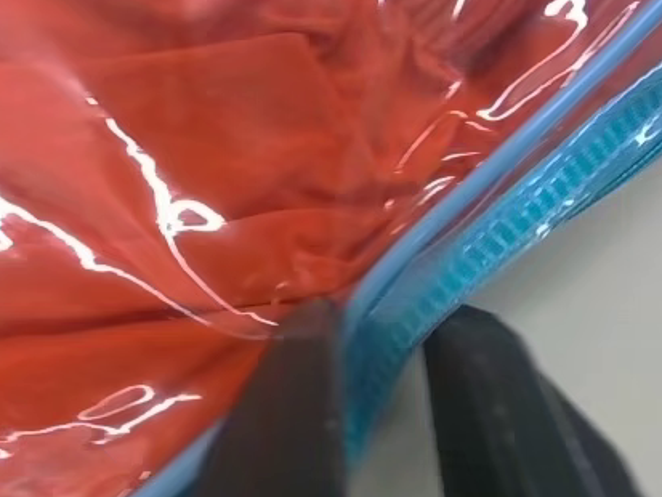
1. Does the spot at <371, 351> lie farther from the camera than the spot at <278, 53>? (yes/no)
no
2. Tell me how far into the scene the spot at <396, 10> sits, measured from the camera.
roughly 11cm
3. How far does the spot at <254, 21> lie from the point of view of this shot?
roughly 11cm
